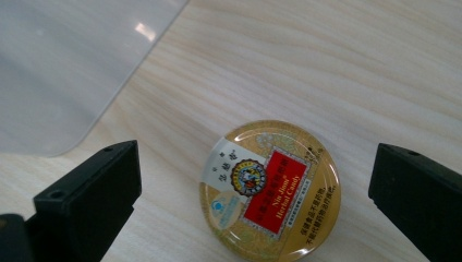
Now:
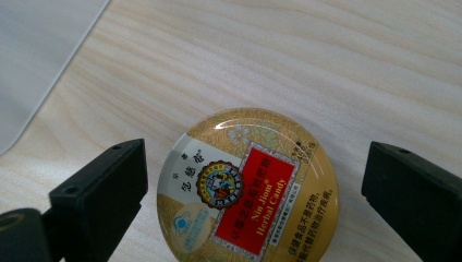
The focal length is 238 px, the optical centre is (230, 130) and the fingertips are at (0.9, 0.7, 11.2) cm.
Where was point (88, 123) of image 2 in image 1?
[140, 128]
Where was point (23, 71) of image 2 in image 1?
[91, 84]
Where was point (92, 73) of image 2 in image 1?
[145, 88]
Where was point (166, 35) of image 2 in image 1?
[205, 61]
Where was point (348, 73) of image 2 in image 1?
[349, 98]
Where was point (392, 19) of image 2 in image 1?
[385, 57]
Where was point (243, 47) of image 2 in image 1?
[266, 73]
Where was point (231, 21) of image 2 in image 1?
[257, 53]
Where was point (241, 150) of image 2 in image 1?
[266, 152]
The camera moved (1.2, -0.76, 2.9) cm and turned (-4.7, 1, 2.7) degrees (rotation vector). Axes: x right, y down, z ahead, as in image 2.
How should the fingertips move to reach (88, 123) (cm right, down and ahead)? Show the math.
Match in image 1: (140, 128)
Lens distortion: small
With the camera's turn undone = (140, 128) rotated by (4.7, -1, -2.7) degrees = (134, 113)
Parallax in x = 134 - 88 = 46 px
Pixels from centre = 134 - 230 = -96 px
Depth = (focal length * move right - pixels from centre * move ahead) / parallax = (238 * 1.2 - (-96) * 2.9) / 46 = (285.6 - (-278.4)) / 46 = 564 / 46 = 12.3 cm
Right of the camera = (x - centre x) * depth / focal length = (88 - 230) * 12.3 / 238 = -7.3 cm
Down from the camera = (y - centre y) * depth / focal length = (123 - 130) * 12.3 / 238 = -0.4 cm
Offset = (right, down, depth) - fingertips = (-7.3, -0.4, 12.3) - (0.9, 0.7, 11.2) = (-8.2, -1.1, 1.1) cm
Between the fingers? no
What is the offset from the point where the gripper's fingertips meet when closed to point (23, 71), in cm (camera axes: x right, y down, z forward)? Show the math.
Match in image 1: (91, 84)
Lens distortion: small
With the camera's turn undone = (91, 84) rotated by (4.7, -1, -2.7) degrees = (80, 70)
Parallax in x = 80 - 23 = 57 px
Pixels from centre = 80 - 230 = -150 px
Depth = (focal length * move right - pixels from centre * move ahead) / parallax = (238 * 1.2 - (-150) * 2.9) / 57 = (285.6 - (-435)) / 57 = 720.6 / 57 = 12.6 cm
Right of the camera ~ -11.1 cm
Down from the camera ~ -3.2 cm
Offset = (right, down, depth) - fingertips = (-11.1, -3.2, 12.6) - (0.9, 0.7, 11.2) = (-12.0, -3.9, 1.4) cm
Between the fingers? no
